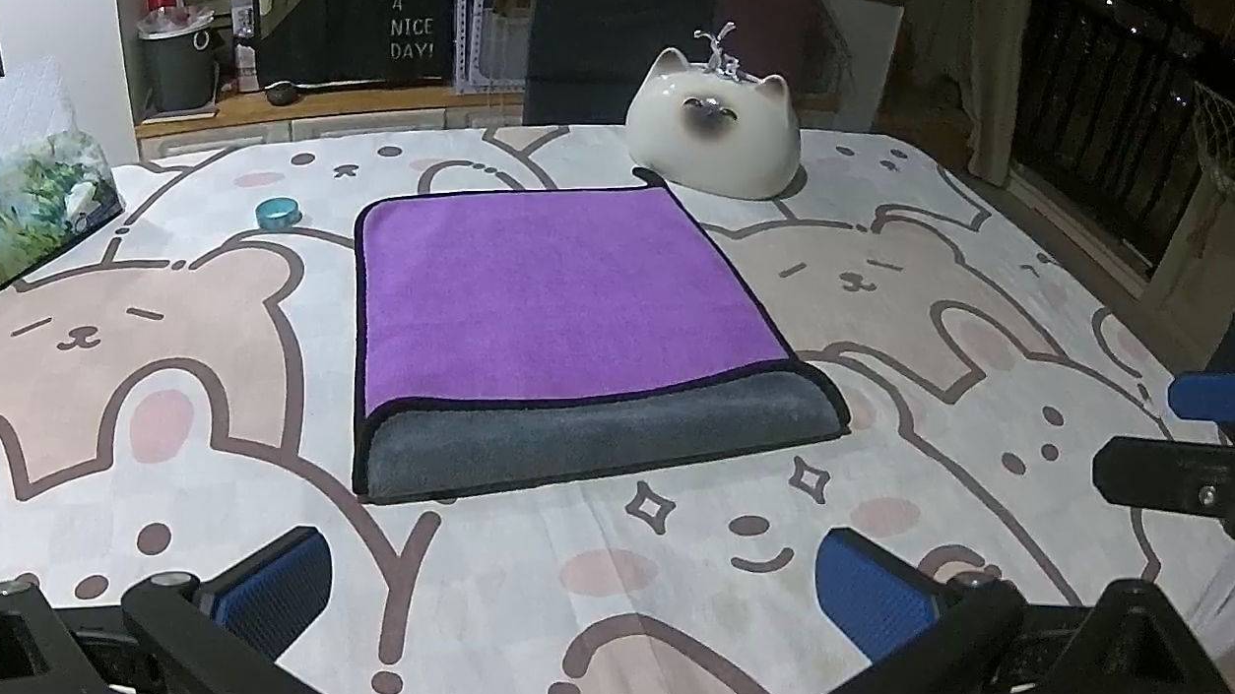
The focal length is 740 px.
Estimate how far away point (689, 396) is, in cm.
44.4
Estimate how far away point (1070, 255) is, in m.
2.38
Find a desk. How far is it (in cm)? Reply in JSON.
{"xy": [82, 392], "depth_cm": 41.1}
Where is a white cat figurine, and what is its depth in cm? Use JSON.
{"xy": [713, 128], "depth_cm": 65.4}
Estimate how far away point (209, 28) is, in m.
1.91
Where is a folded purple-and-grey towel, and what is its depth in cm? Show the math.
Location: (564, 323)
Edges: (355, 353), (772, 320)
Apparent span = √((772 − 355)² + (353 − 320)²) = 418 px
Real span ≈ 29.7 cm
Depth = focal length × real span ÷ apparent span = 740 × 29.7 ÷ 418 = 52.6 cm
